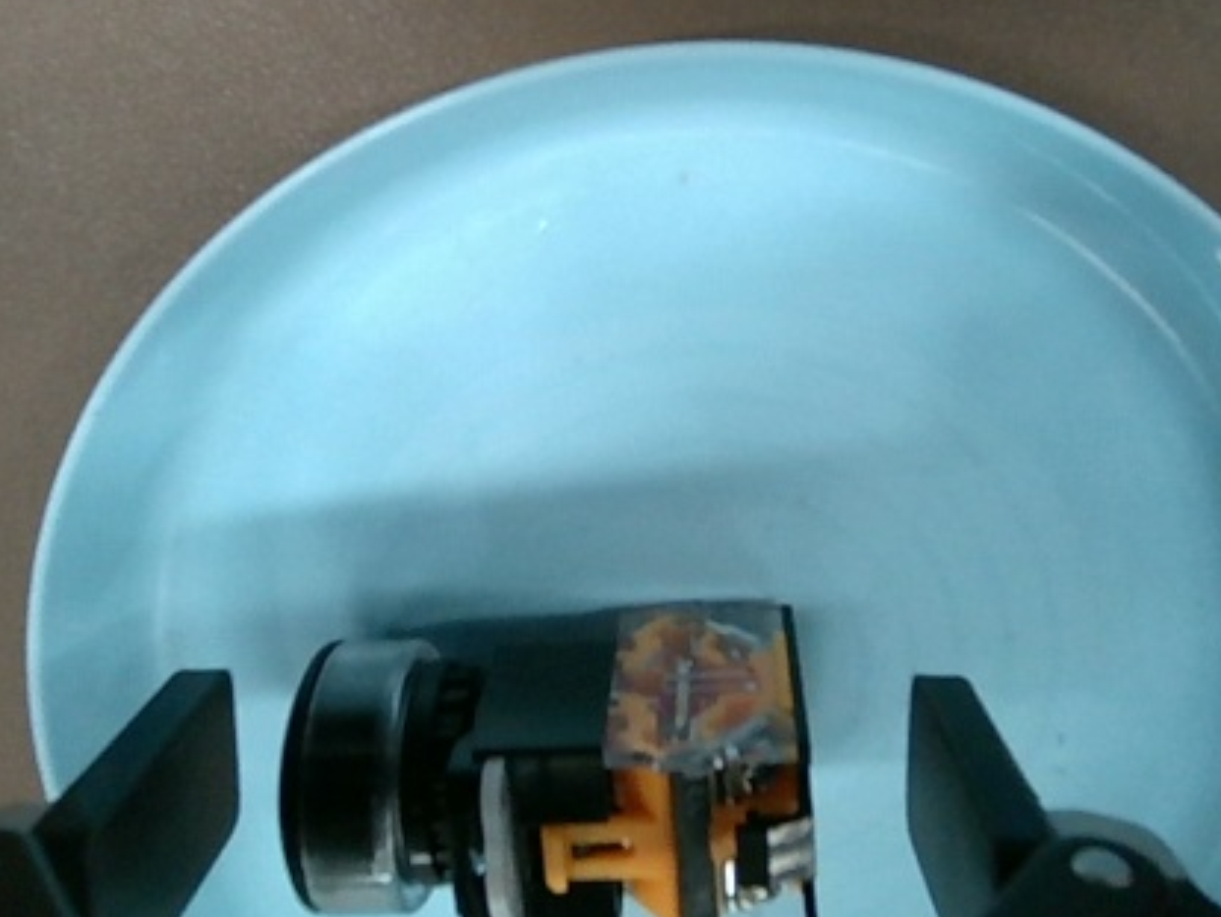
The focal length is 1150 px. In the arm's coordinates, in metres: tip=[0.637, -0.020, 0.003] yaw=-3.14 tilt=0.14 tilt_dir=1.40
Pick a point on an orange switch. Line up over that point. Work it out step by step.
Orange switch: at (635, 782)
Going straight down, the gripper lands at: (571, 736)
Offset right in the picture ≈ 0.010 m
Offset up in the picture ≈ 0.011 m, after correcting for the viewing angle (in raw pixels, the point is below the landing spot)
Picture right, in the arm's axes = (cos(yaw), sin(yaw)) = (cos(-3.14), sin(-3.14)) = (-1.000, -0.002)
Picture up, in the arm's axes = (-sin(yaw), cos(yaw)) = (0.002, -1.000)
Move = offset right * picture right + offset up * picture up = 0.010 * (-1.000, -0.002) + 0.011 * (0.002, -1.000) = (-0.010, -0.011) m
Goal = tip + move = (0.637, -0.020) + (-0.010, -0.011) = (0.627, -0.031) m
Distance to move = sqrt((-0.010)^2 + (-0.011)^2) = 0.015 m
Lined up before moving (within 0.02 m)? 0.015 < 0.02, so yes
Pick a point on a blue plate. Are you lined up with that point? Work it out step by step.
Blue plate: at (1163, 473)
Going straight down, the gripper lands at: (571, 736)
Offset right in the picture ≈ 0.080 m
Offset up in the picture ≈ 0.041 m
Picture right, in the arm's axes = (cos(yaw), sin(yaw)) = (cos(-3.14), sin(-3.14)) = (-1.000, -0.002)
Picture up, in the arm's axes = (-sin(yaw), cos(yaw)) = (0.002, -1.000)
Move = offset right * picture right + offset up * picture up = 0.080 * (-1.000, -0.002) + 0.041 * (0.002, -1.000) = (-0.080, -0.041) m
Goal = tip + move = (0.637, -0.020) + (-0.080, -0.041) = (0.557, -0.061) m
Distance to move = sqrt((-0.080)^2 + (-0.041)^2) = 0.090 m
Lined up (within 0.02 m)? 0.090 >= 0.02, so no
